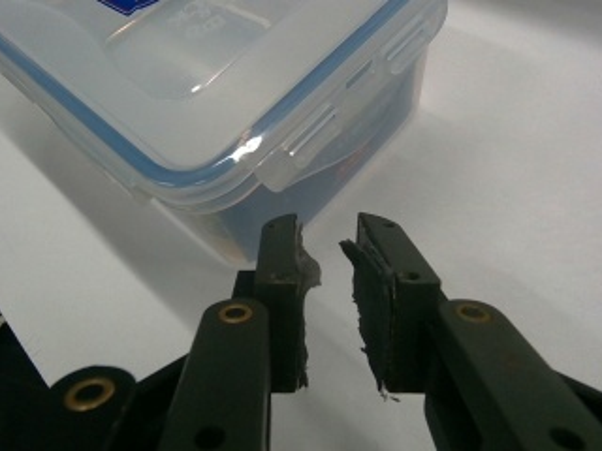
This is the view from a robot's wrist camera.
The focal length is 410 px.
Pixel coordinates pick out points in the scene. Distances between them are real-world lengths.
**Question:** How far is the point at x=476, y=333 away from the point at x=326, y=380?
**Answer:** About 8.7cm.

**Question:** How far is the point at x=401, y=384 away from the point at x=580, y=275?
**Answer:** About 10.3cm.

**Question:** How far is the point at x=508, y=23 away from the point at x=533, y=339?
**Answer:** About 15.7cm.

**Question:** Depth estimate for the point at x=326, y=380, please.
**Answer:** The camera is 14.1cm from the point at x=326, y=380.

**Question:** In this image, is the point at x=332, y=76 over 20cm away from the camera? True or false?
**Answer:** False.

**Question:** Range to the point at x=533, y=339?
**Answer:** Looks like 13.7cm.

